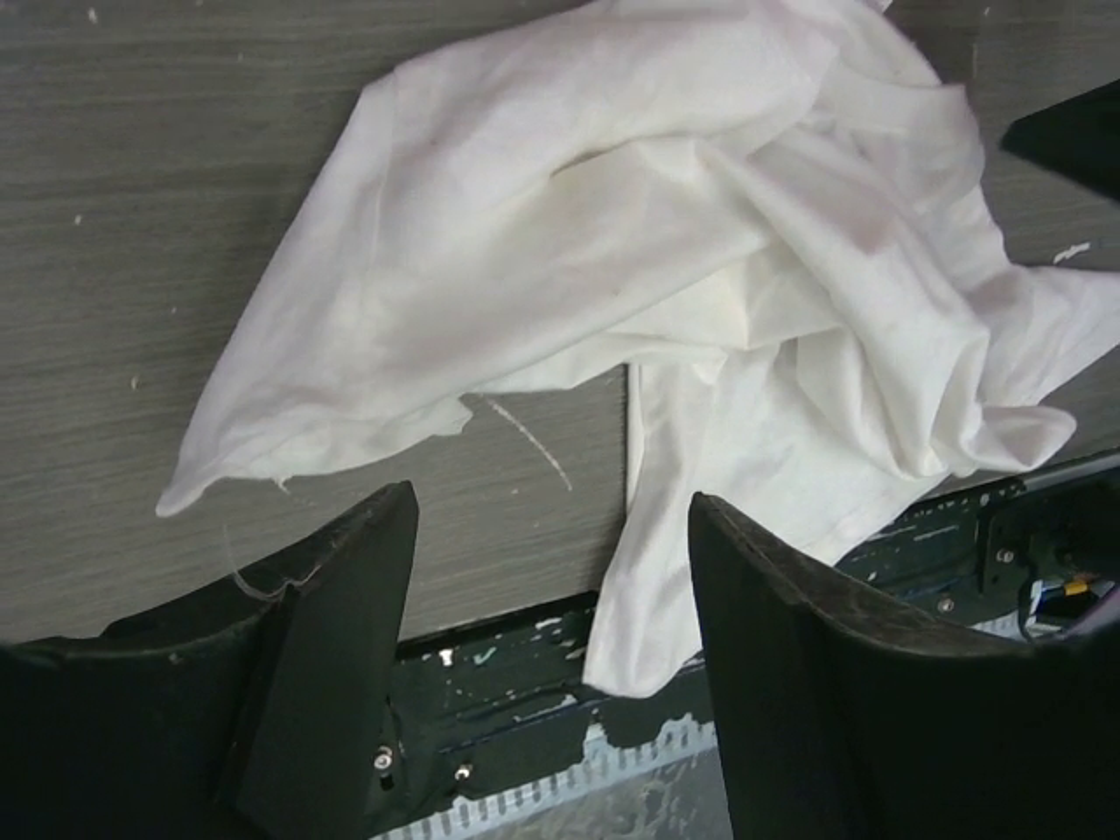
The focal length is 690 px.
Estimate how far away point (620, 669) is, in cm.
37.9
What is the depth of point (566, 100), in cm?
27.4
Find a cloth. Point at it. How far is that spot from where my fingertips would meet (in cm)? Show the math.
Where the fingertips would meet: at (549, 500), depth ≈ 14.9 cm
Cloth: at (721, 196), depth ≈ 30.5 cm
Forward = object depth − fingertip depth = 30.5 − 14.9 = 15.6 cm
Right of the fingertips ≈ 7.5 cm
Down from the fingertips ≈ -11.8 cm
Straight-line distance = √(forward² + right² + down²) = √(15.6² + 7.5² + (-11.8)²) = 20.9 cm
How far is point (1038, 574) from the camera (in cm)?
50.2
